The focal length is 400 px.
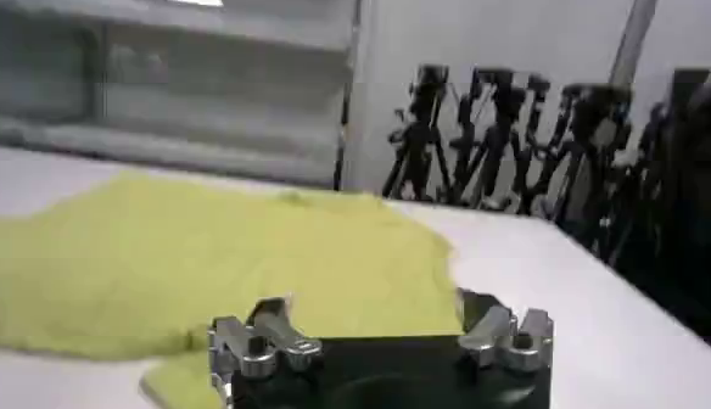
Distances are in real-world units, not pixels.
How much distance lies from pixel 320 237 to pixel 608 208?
3.570 feet

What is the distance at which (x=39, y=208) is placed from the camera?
506 millimetres

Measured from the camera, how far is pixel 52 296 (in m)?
0.333

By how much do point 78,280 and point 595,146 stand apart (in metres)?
1.400

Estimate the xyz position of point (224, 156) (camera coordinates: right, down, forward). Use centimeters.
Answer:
(-37.7, -13.7, 117.8)

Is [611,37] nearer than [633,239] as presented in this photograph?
No

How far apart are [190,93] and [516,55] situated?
1.279 metres

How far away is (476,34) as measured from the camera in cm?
160.2

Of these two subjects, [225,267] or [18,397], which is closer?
[18,397]

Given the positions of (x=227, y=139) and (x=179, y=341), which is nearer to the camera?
(x=179, y=341)

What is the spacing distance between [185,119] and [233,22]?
1.852 ft

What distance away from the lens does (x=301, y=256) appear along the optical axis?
18.45 inches

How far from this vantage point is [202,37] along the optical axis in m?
1.450

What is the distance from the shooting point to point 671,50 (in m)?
1.603

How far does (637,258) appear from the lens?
129.6cm

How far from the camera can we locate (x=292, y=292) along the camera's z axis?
0.391 metres

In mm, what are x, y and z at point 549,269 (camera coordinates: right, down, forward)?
(259, 87, 525)

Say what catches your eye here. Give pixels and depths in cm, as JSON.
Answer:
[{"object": "T-shirt", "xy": [218, 265], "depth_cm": 42.1}]
